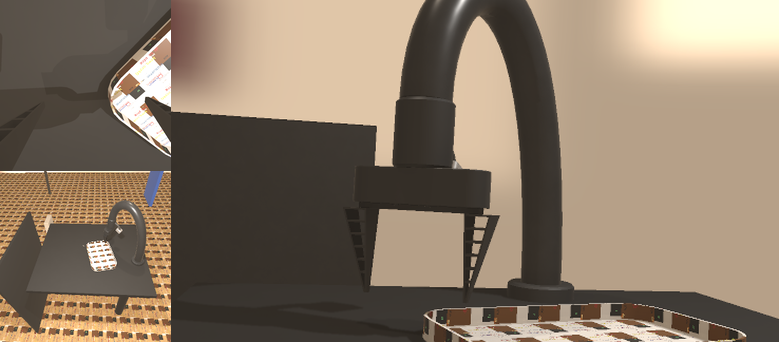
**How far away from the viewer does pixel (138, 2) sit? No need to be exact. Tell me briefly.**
About 116 mm from the camera.

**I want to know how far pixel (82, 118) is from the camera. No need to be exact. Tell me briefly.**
It's 177 mm away.

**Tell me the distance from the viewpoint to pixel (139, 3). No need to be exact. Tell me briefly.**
Estimated at 116 mm.

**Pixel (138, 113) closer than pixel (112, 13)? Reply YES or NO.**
NO

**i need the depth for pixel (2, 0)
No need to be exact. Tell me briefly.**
It's about 122 mm away.

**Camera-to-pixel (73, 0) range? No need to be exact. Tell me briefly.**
Roughly 118 mm.

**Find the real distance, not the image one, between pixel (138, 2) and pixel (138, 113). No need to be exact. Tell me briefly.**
Approximately 136 mm.

